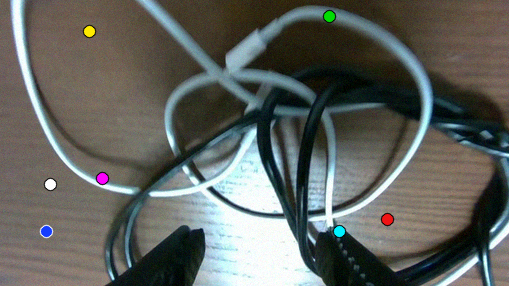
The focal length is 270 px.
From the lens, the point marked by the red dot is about 13.0 cm away.
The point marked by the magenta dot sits 13.4 cm from the camera.
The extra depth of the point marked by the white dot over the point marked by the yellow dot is 2.6 cm.
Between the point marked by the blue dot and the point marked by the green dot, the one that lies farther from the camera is the point marked by the blue dot.
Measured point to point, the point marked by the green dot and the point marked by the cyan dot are 7.8 cm apart.
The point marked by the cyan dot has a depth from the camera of 8.8 cm.
